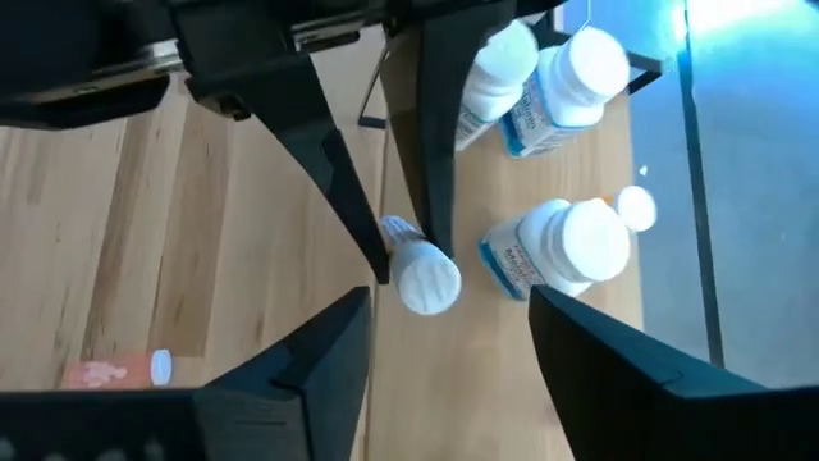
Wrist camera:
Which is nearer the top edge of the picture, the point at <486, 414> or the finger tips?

the finger tips

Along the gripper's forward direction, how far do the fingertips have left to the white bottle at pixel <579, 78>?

14.0 centimeters

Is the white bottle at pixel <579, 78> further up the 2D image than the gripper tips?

yes

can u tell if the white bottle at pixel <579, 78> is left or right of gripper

right

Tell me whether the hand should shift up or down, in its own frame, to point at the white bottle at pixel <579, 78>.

up

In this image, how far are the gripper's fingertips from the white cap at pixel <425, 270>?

1.4 centimeters

